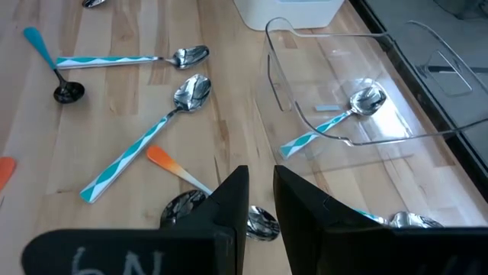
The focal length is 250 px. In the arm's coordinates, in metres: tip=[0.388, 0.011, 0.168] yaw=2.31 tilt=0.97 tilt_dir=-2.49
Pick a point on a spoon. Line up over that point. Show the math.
Spoon: at (192, 94)
Going straight down, the gripper lands at: (230, 250)
Gap right in the image ≈ -0.058 m
Gap up in the image ≈ 0.177 m
Image right, in the arm's axes = (cos(yaw), sin(yaw)) = (cos(2.31), sin(2.31)) = (-0.674, 0.739)
Image up, in the arm's axes = (-sin(yaw), cos(yaw)) = (-0.739, -0.674)
Move = gap right · image right + gap up · image up = -0.058 · (-0.674, 0.739) + 0.177 · (-0.739, -0.674) = (-0.092, -0.162) m
Target = tip + move = (0.388, 0.011) + (-0.092, -0.162) = (0.296, -0.151) m
Length of the move = √((-0.092)² + (-0.162)²) = 0.186 m
Lined up to begin with (within 0.02 m)? 0.186 ≥ 0.02, so no
